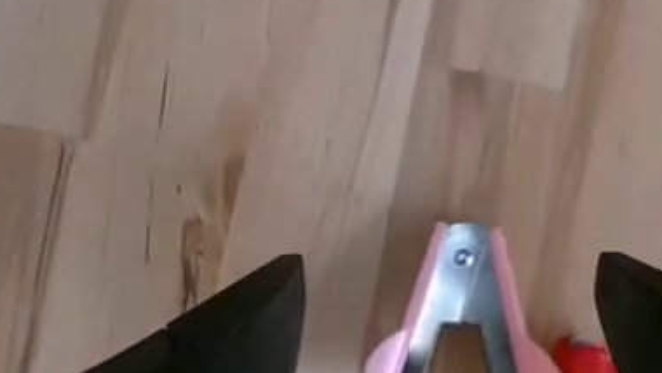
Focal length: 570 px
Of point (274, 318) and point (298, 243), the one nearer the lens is point (274, 318).
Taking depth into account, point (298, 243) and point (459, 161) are 51 mm apart.
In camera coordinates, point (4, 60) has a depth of 173 mm.
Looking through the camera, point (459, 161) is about 160 mm away.
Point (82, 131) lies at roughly 169 mm from the camera.
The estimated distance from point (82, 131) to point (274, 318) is 107 mm.
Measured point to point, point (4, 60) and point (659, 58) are 192 mm apart.
